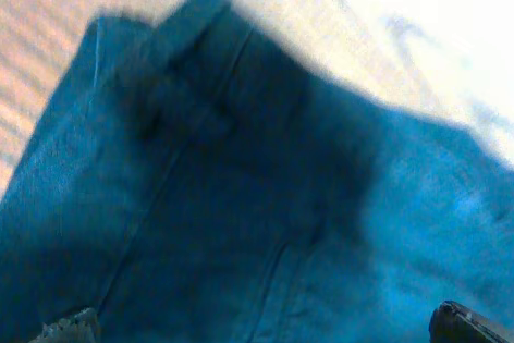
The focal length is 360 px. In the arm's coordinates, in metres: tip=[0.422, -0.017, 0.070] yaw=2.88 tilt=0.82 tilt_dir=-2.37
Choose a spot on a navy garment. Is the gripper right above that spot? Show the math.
Navy garment: at (240, 207)
Spot straight below the gripper: (179, 301)
Offset right in the picture ≈ 0.029 m
Offset up in the picture ≈ 0.047 m
Picture right, in the arm's axes = (cos(yaw), sin(yaw)) = (cos(2.88), sin(2.88)) = (-0.966, 0.259)
Picture up, in the arm's axes = (-sin(yaw), cos(yaw)) = (-0.259, -0.966)
Move = offset right × picture right + offset up × picture up = 0.029 × (-0.966, 0.259) + 0.047 × (-0.259, -0.966) = (-0.040, -0.038) m
Goal = tip + move = (0.422, -0.017) + (-0.040, -0.038) = (0.382, -0.055) m
Length of the move = √((-0.040)² + (-0.038)²) = 0.055 m
Lined up (within 0.02 m)? 0.055 ≥ 0.02, so no
